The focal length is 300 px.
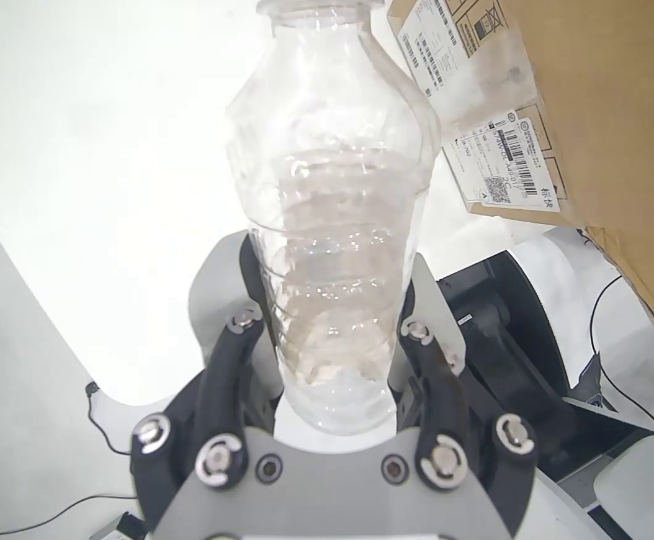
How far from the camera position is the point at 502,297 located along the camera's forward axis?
78.9cm

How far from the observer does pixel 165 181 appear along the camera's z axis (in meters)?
0.322

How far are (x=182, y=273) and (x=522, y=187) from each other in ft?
1.190

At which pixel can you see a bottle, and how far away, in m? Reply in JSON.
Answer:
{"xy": [327, 176], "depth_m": 0.077}

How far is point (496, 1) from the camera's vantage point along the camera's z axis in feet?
0.540

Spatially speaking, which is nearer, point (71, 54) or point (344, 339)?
point (344, 339)

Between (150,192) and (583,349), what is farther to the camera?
(583,349)

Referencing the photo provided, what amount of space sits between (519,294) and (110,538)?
1715 mm

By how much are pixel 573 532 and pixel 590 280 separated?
39.66 inches

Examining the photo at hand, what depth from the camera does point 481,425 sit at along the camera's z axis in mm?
72

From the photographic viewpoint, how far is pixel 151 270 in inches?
13.67

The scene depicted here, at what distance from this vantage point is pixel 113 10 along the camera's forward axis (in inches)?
10.72

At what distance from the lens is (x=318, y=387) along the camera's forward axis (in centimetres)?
12.0

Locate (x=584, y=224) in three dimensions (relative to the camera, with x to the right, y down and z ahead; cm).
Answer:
(18.8, -3.3, 20.3)

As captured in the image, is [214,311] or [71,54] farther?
[71,54]

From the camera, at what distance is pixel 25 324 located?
0.990 m

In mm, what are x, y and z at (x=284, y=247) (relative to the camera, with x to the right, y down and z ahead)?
(-13, -7, 90)

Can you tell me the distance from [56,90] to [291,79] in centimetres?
37.6
